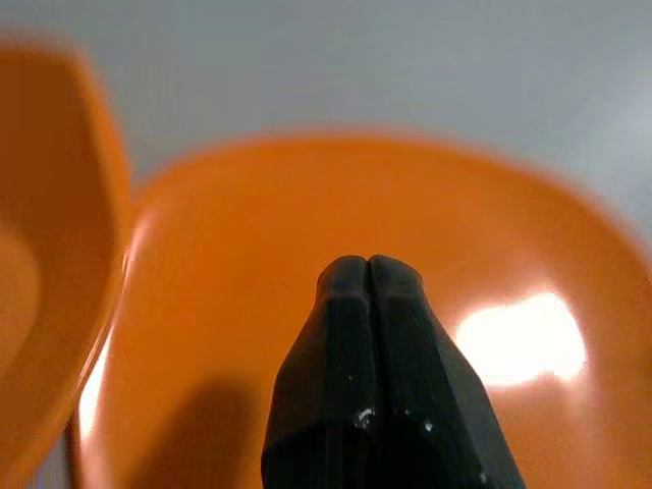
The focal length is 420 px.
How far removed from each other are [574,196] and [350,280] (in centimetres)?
16.1

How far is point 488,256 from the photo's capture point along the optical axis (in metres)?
0.180

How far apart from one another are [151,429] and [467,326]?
11.8 cm

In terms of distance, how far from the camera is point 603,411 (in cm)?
14.9

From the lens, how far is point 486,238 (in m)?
0.184

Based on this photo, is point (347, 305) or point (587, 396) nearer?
point (347, 305)

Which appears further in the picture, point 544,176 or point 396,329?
point 544,176

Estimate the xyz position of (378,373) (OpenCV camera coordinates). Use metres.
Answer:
(0.007, 0.020, 0.064)

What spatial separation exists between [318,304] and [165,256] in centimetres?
10.3

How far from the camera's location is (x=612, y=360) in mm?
159

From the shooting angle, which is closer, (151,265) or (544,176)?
(151,265)

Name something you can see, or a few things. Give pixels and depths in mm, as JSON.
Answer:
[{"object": "orange plate", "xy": [509, 336], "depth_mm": 163}]

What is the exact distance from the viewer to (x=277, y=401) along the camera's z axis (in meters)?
0.065

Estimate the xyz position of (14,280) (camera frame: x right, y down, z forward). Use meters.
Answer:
(-0.110, 0.013, 0.145)

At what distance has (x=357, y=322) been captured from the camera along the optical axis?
7.1 centimetres

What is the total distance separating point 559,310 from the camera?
16.9 centimetres

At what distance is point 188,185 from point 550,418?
0.167 m

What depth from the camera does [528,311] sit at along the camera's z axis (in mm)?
169
